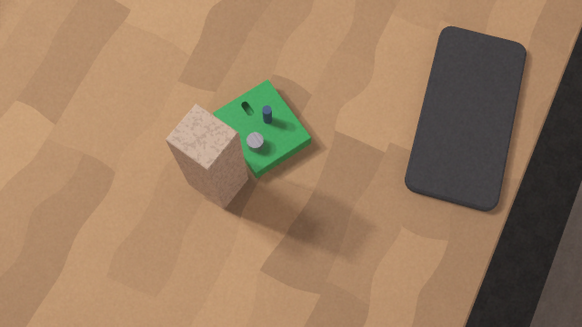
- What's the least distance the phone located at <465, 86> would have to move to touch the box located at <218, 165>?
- roughly 13.0 centimeters
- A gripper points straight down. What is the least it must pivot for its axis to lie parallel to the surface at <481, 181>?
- roughly 90°
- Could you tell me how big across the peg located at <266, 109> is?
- roughly 0.8 centimeters
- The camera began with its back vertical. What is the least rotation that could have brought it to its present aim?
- roughly 71°
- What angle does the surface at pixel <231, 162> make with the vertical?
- roughly 0°
